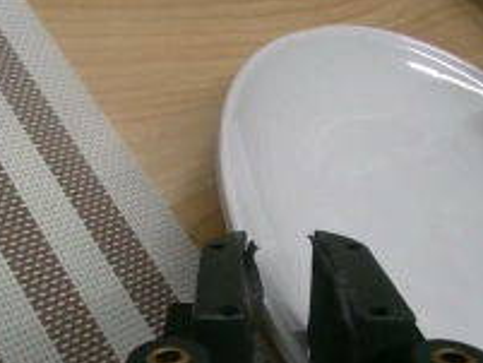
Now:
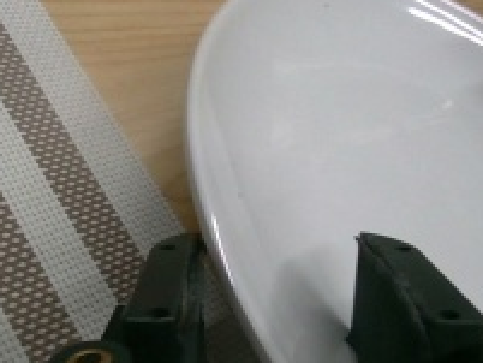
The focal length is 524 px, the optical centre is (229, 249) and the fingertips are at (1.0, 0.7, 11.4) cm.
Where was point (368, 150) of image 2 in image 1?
[370, 185]
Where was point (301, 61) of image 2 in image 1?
[308, 111]
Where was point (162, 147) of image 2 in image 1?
[187, 195]
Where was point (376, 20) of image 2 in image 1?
[376, 70]
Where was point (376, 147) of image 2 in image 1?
[377, 182]
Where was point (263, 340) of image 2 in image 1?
[286, 342]
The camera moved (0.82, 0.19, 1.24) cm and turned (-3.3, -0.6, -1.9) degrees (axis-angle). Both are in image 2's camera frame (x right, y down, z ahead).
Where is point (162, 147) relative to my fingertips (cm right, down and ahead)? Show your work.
Match in image 1: (187, 195)
Lens distortion: small
Corrected for the turn = (187, 195) rotated by (3.3, 0.6, 1.9) degrees = (195, 163)
Disparity in x = 195 - 162 = 33 px
Pixels from centre = 195 - 229 = -34 px
Depth = (focal length · move right - pixels from centre · move ahead) / disparity = (524 · 0.82 - (-34) · 1.24) / 33 = (429.68 - (-42.16)) / 33 = 471.84 / 33 = 14.3 cm
Right of the camera = (x - centre x) · depth / focal length = (162 - 229) · 14.3 / 524 = -1.8 cm
Down from the camera = (y - centre y) · depth / focal length = (147 - 249) · 14.3 / 524 = -2.8 cm
From the fingertips = (right, down, depth) - fingertips = (-1.8, -2.8, 14.3) - (1.0, 0.7, 11.4) = (-2.8, -3.5, 2.9) cm
Between the fingers? no
